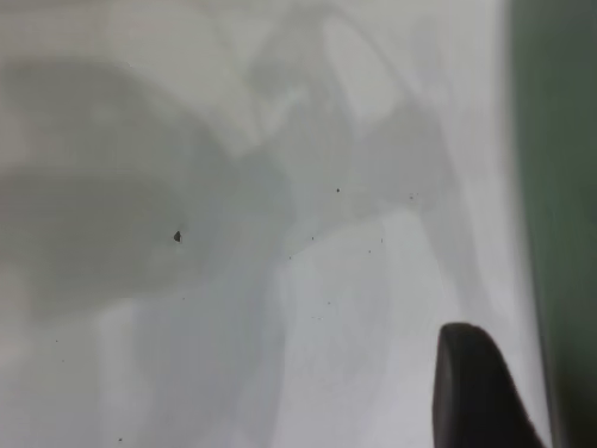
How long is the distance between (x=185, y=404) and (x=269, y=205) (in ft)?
0.36

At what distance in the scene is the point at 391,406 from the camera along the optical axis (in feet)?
1.40

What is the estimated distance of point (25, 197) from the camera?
0.847 feet

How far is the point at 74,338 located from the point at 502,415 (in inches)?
7.97

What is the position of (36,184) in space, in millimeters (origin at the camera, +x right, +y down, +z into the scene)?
(-94, -14, 262)

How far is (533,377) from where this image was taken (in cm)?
60.4

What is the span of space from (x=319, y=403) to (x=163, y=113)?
0.545 feet

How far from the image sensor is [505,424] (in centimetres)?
9.3

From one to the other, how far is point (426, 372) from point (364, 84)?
0.19m

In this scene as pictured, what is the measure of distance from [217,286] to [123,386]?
6.6 cm

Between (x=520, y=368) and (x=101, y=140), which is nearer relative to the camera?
(x=101, y=140)

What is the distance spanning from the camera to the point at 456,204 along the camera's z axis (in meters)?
0.54

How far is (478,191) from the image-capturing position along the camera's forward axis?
0.57 meters

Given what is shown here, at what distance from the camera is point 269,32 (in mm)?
386

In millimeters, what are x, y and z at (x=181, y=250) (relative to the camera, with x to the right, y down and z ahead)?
(-50, 12, 313)

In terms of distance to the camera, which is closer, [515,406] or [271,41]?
[515,406]

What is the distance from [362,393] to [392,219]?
0.11 m

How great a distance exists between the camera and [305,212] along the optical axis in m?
0.39

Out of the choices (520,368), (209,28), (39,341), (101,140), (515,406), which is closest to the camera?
(515,406)

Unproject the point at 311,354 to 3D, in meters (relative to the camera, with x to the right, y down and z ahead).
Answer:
(0.007, 0.067, 0.375)

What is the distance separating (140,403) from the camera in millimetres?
285

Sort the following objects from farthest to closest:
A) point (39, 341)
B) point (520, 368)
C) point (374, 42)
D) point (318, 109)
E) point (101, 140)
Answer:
point (520, 368) > point (374, 42) > point (318, 109) > point (101, 140) > point (39, 341)

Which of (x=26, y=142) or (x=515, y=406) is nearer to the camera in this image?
(x=515, y=406)
